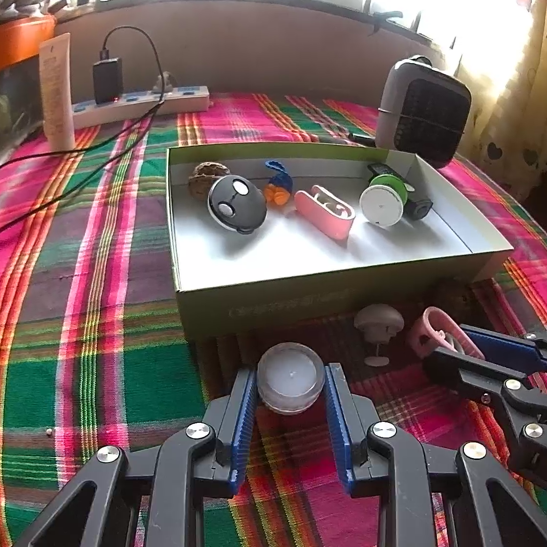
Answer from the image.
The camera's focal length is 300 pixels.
### Width of the small round white tealight please.
A) 0.026 m
B) 0.051 m
A

### Checking: how far is the small round white tealight located at (291, 377) from the plaid-covered desk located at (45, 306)?
A) 0.278 m
B) 0.146 m
C) 0.077 m
D) 0.529 m
B

### How much distance separates the camera from the small round white tealight?
A) 0.217 m
B) 0.030 m
C) 0.058 m
D) 0.112 m
D

